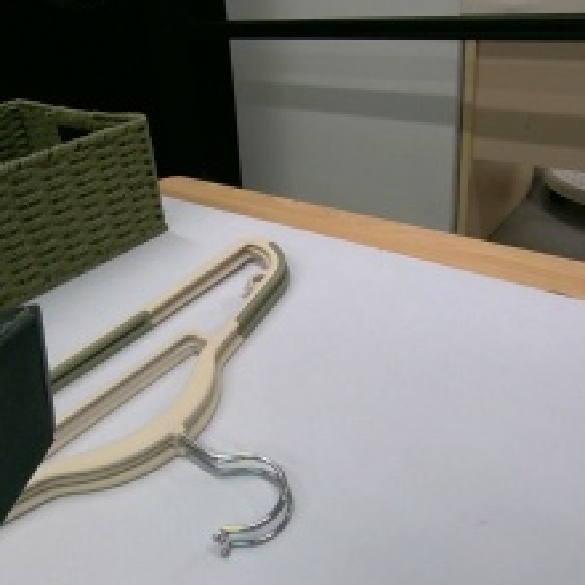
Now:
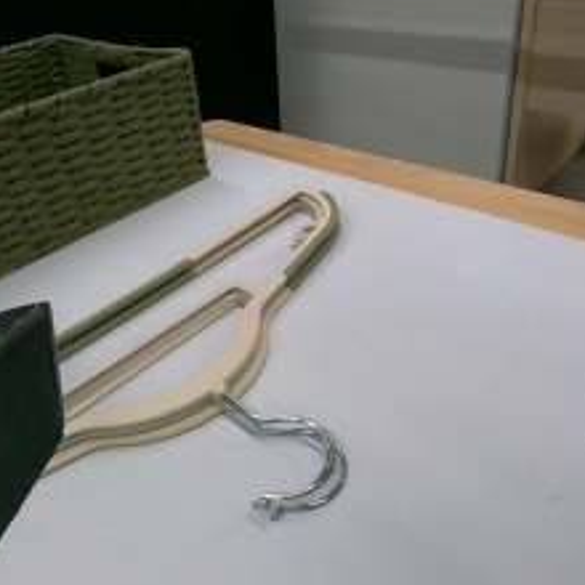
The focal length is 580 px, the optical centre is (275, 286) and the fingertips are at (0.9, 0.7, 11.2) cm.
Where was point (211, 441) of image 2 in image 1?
[169, 483]
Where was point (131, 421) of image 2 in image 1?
[91, 467]
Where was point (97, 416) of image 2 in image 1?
[58, 464]
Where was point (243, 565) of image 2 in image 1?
out of view
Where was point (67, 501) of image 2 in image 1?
[26, 549]
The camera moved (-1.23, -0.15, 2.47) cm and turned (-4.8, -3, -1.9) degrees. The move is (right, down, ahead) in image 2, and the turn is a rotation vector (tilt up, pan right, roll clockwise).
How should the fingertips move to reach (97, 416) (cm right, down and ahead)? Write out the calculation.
Match in image 1: (58, 464)
Lens distortion: small, but the parallax is too slight for a reliable depth
Depth by eye ~ 31.8 cm
Right of the camera = (x - centre x) * depth / focal length = (97 - 275) * 31.8 / 580 = -9.8 cm
Down from the camera = (y - centre y) * depth / focal length = (416 - 286) * 31.8 / 580 = 7.1 cm
Offset = (right, down, depth) - fingertips = (-9.8, 7.1, 31.8) - (0.9, 0.7, 11.2) = (-10.7, 6.4, 20.6) cm
Between the fingers? no
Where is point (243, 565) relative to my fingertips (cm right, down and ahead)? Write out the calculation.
Match in image 1: out of view, so can't triangulate
Depth by eye ~ 24.5 cm
Right of the camera = (x - centre x) * depth / focal length = (243 - 275) * 24.5 / 580 = -1.4 cm
Down from the camera = (y - centre y) * depth / focal length = (565 - 286) * 24.5 / 580 = 11.8 cm
Offset = (right, down, depth) - fingertips = (-1.4, 11.8, 24.5) - (0.9, 0.7, 11.2) = (-2.3, 11.1, 13.3) cm
Between the fingers? no
